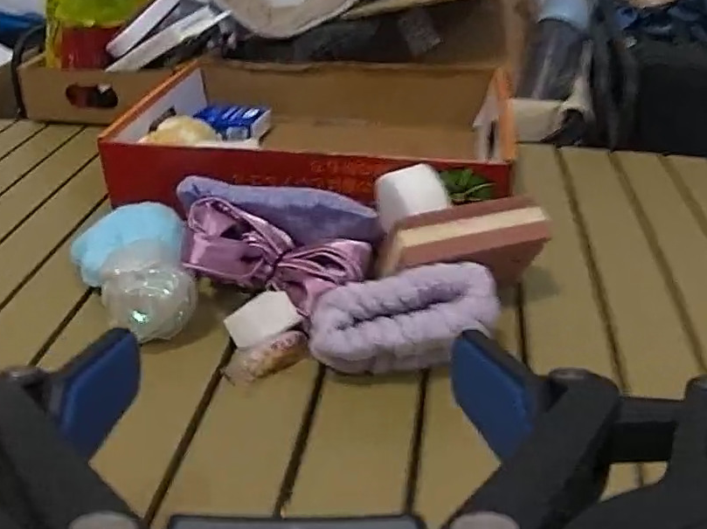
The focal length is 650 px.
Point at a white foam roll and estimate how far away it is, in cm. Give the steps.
Location: (407, 193)
Opposite edges: (376, 208), (441, 181)
Apparent size = sqrt((441 - 376)^2 + (208 - 181)^2) = 70 px
Physical size: about 4.5 cm
Distance from the camera = focal length * physical size / apparent size = 650 * 4.5 / 70 = 41.8 cm
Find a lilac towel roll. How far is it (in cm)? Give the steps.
Location: (403, 312)
Opposite edges: (307, 342), (500, 301)
Apparent size = sqrt((500 - 307)^2 + (342 - 301)^2) = 197 px
Physical size: about 10.3 cm
Distance from the camera = focal length * physical size / apparent size = 650 * 10.3 / 197 = 34.0 cm
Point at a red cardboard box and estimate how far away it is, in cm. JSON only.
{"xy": [294, 168], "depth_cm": 46.7}
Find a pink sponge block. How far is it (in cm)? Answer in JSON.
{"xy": [469, 243], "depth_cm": 35.8}
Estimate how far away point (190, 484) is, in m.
0.29
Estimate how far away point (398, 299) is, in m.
0.33
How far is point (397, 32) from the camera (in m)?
0.81
